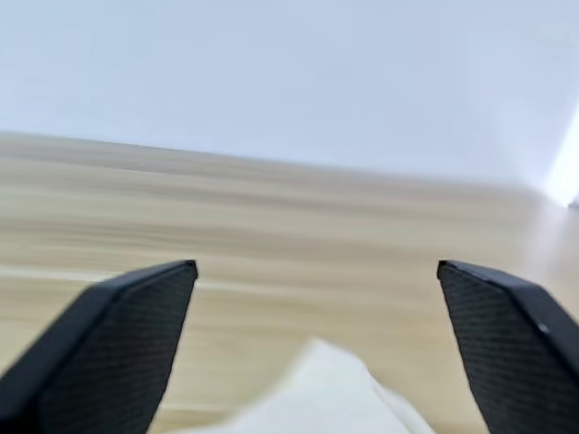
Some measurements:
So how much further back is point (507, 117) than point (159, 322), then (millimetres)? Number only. 526
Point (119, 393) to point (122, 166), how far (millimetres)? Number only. 483
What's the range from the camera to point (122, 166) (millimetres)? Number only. 484
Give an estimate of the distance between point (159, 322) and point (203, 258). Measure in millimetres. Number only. 231
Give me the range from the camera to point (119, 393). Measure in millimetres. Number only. 60
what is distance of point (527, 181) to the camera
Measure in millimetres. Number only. 639
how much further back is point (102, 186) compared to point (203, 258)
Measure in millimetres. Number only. 114
